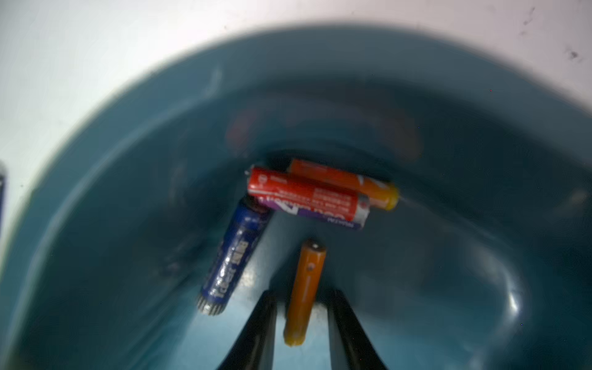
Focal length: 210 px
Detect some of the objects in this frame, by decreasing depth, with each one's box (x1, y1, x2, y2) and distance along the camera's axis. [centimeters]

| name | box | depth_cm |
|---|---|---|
| orange battery | [284, 240, 326, 347] | 8.6 |
| blue battery | [197, 195, 271, 315] | 8.0 |
| orange battery | [288, 159, 399, 210] | 7.8 |
| red battery | [247, 167, 369, 229] | 7.3 |

